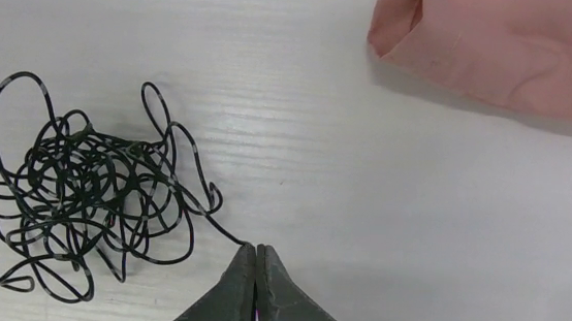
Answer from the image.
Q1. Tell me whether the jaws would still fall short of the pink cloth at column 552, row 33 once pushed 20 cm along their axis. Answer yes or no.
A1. no

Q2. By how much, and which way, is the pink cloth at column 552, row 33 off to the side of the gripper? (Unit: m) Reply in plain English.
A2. The arm's lateral step to align the jaws with the pink cloth at column 552, row 33 is 0.115 m right.

